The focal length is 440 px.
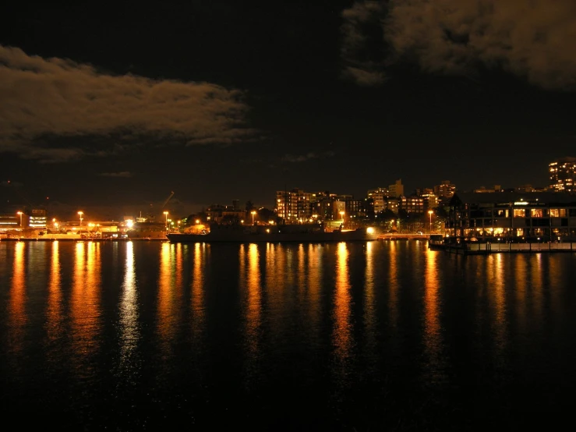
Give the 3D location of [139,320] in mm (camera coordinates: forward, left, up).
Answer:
(20391, 6913, -4857)

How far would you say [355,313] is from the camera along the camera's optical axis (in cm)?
2153

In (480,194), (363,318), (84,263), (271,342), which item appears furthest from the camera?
(480,194)

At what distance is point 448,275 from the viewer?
123ft

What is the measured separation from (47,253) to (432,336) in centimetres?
7030

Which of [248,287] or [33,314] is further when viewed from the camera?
[248,287]

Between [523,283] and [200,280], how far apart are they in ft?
80.2

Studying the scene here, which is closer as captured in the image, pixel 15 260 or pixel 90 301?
pixel 90 301

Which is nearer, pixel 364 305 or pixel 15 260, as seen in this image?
pixel 364 305

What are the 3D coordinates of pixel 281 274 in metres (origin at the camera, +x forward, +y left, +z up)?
(38.50, 0.55, -5.12)

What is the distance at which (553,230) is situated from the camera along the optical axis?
75000 mm

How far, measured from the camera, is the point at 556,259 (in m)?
53.6

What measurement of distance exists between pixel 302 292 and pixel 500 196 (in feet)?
208

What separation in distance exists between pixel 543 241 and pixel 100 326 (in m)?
73.3

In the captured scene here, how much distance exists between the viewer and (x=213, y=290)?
29297 mm

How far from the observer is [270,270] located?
41969mm

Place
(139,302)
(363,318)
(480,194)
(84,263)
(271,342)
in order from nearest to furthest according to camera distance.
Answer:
1. (271,342)
2. (363,318)
3. (139,302)
4. (84,263)
5. (480,194)

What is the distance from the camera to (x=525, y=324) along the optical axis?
64.3ft

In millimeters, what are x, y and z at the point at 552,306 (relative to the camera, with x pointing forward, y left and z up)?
(23484, -14205, -4882)

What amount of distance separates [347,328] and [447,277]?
20.3 meters

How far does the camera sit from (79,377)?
1306 cm

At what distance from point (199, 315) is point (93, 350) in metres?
6.29

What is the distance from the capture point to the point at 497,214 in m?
76.1
